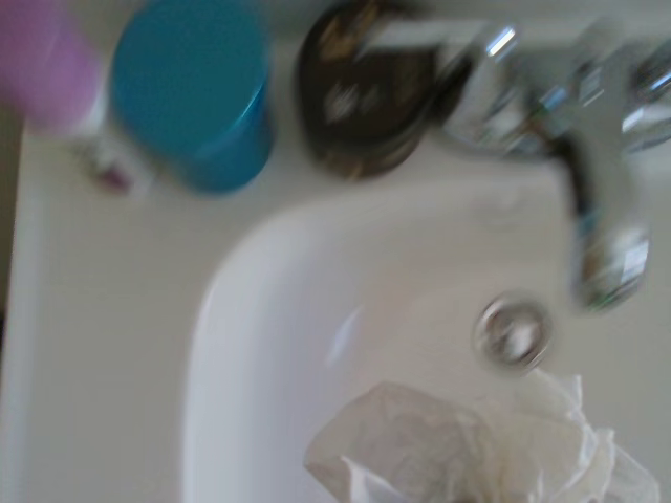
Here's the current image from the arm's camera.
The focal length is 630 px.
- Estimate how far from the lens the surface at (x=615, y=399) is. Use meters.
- 0.519 meters
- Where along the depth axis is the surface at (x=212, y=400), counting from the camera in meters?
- 0.532 meters
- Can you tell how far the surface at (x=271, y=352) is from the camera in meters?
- 0.539 meters
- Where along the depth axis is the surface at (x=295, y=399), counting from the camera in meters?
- 0.530 meters
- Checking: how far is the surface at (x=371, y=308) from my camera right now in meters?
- 0.543 meters
